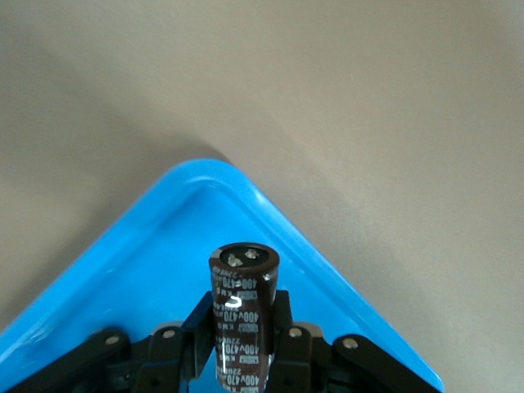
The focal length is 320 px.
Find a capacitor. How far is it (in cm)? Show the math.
Position in the image: (243, 315)
Endpoints: (214, 317), (273, 317)
Span in pixels = 273 − 214 = 59 px
Actual span ≈ 2.4 cm
Distance = focal length × actual span ÷ span in pixels = 320 × 2.4 ÷ 59 = 13.0 cm
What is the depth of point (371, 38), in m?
0.228
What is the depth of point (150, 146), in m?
0.227
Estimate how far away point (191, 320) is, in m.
0.129
